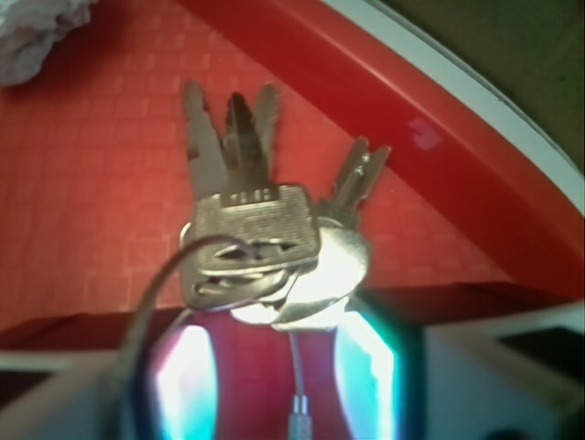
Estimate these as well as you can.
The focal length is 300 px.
Measure the straight-line distance from the surface at (133, 16) to the red tray at pixel (91, 183). Report lengths in cm.
=> 5.5
Can you tell how far the red tray at pixel (91, 183) is from the camera in cm?
=> 7.0
Calculate the distance from the surface at (349, 104) to the surface at (125, 83). Report lengths in cm.
=> 6.0
